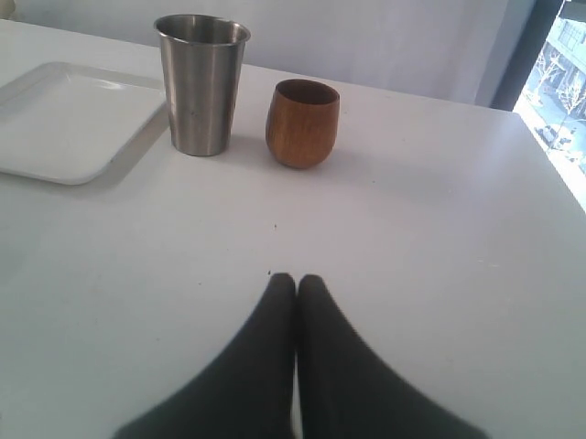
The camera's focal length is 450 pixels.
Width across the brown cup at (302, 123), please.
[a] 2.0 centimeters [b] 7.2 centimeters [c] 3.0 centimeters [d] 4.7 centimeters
[b] 7.2 centimeters
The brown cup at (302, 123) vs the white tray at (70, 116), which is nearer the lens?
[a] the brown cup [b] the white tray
[a] the brown cup
